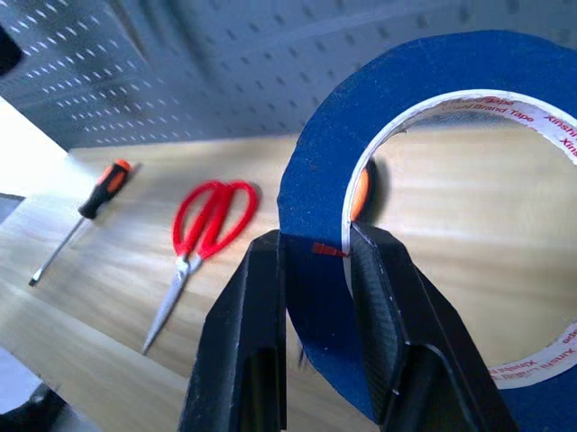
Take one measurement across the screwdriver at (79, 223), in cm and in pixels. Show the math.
Physical size ≈ 19.1 cm
Edges: (33, 285), (126, 161)
Size in pixels = √((126 − 33)² + (285 − 161)²) = 155 px
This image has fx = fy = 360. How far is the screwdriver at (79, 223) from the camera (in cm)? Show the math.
Distance = focal length × physical size ÷ size in pixels = 360 × 19.1 ÷ 155 = 44.4 cm
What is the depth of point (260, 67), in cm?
30.9
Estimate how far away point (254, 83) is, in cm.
33.0
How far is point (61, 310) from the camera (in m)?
0.367
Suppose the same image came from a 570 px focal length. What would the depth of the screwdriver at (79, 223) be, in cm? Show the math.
Distance = focal length × physical size ÷ size in pixels = 570 × 19.1 ÷ 155 = 70.2 cm
